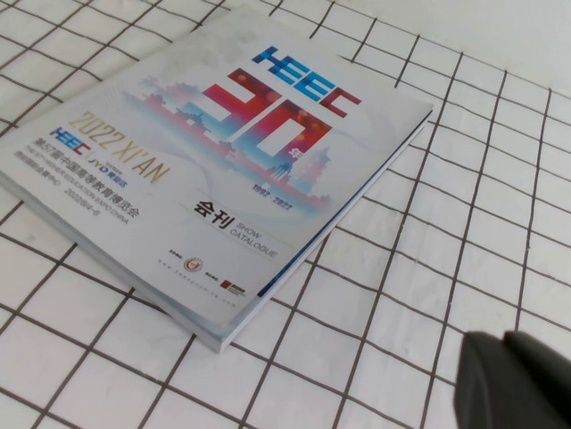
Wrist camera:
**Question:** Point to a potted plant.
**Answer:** I can't find the potted plant in this picture.

